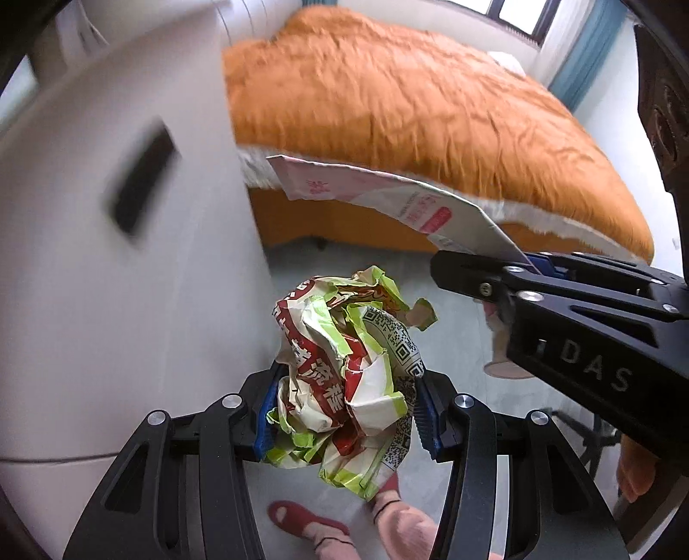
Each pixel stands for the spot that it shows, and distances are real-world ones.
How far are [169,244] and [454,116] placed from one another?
662 mm

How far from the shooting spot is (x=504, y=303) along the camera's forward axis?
0.240ft

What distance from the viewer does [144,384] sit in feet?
0.407

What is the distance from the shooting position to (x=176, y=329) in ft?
0.577

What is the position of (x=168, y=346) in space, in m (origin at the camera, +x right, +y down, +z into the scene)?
(-0.131, 0.042, 0.161)

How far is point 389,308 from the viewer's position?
3.96 inches

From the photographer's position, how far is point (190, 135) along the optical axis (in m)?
0.160

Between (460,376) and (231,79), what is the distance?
1065 millimetres

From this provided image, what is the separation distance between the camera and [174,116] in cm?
12.7

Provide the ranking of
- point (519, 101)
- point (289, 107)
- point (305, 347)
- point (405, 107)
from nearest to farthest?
point (305, 347), point (289, 107), point (405, 107), point (519, 101)

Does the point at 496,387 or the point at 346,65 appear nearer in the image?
the point at 346,65

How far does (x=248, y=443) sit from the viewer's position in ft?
0.198

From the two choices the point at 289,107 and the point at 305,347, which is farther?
the point at 289,107

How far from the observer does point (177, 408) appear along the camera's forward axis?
0.164m

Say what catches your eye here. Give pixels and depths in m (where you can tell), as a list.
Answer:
- flat white-and-pink pouch (388, 194)
- orange-covered bed (409, 108): 0.487 m
- white cabinet (108, 259)

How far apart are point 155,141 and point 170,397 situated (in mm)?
180

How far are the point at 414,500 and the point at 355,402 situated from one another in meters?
0.856

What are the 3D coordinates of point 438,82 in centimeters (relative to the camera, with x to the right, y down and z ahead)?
(30.0, -66.2, 61.4)
